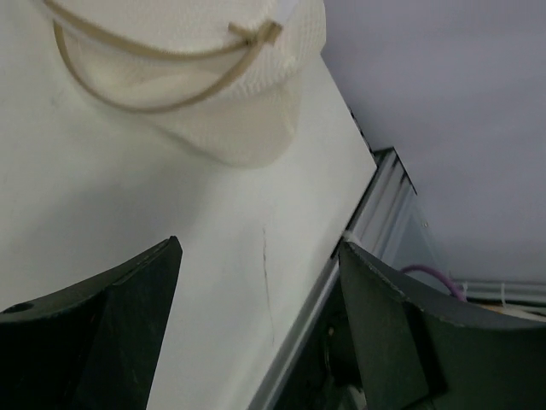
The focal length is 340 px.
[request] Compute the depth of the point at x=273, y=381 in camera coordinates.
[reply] 277 millimetres from the camera.
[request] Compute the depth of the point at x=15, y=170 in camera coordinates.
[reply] 173 millimetres from the camera.
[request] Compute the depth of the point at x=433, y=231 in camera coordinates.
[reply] 549 millimetres from the camera.
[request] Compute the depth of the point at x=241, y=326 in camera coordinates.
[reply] 263 millimetres from the camera.
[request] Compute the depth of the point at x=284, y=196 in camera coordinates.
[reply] 314 millimetres from the camera.
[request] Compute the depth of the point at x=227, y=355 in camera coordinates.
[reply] 251 millimetres from the camera.
